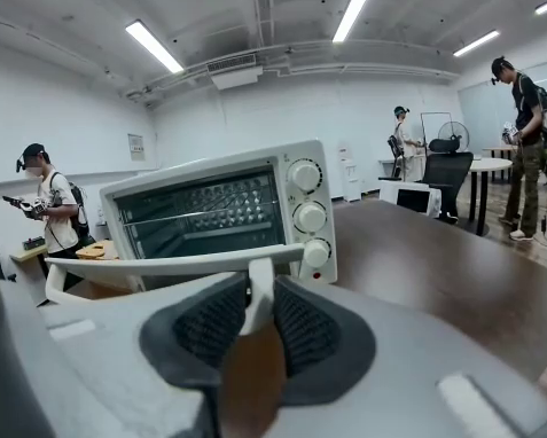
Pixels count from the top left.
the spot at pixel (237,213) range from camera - 0.5 m
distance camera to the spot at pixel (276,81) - 3.0 m
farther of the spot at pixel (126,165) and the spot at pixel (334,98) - The spot at pixel (334,98)
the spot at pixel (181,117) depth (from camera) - 3.2 m
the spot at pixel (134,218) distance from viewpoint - 0.3 m
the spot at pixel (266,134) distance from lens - 3.3 m
